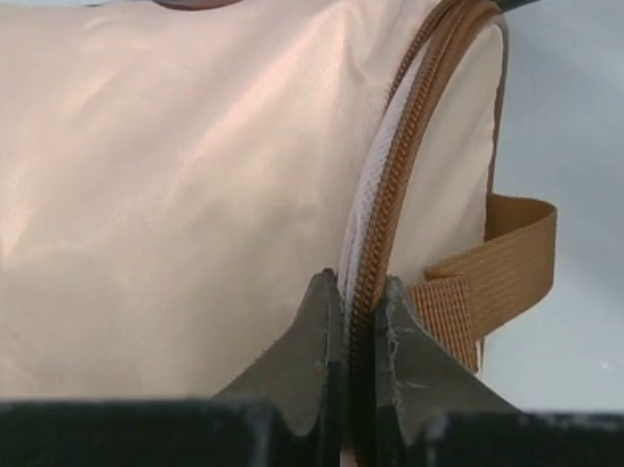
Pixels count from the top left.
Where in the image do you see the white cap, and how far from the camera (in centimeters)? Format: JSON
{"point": null, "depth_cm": null}
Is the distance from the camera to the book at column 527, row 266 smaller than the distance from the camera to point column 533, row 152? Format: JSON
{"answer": null}
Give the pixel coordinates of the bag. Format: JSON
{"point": [141, 185]}
